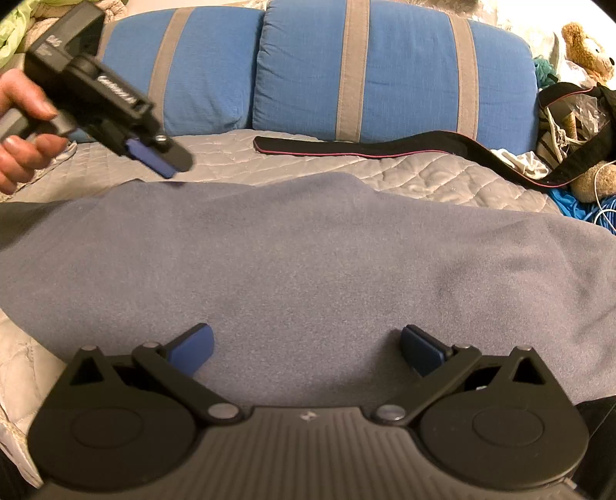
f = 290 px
Query: Report the depth value at the surface at (538, 148). Round it.
Result: 16 inches
Query: Camera distance of the surface at (144, 279)? Round it.
Result: 6 inches
Query: I'm trying to tell which is farther from the camera, the surface at (225, 345) or the surface at (481, 47).
Result: the surface at (481, 47)
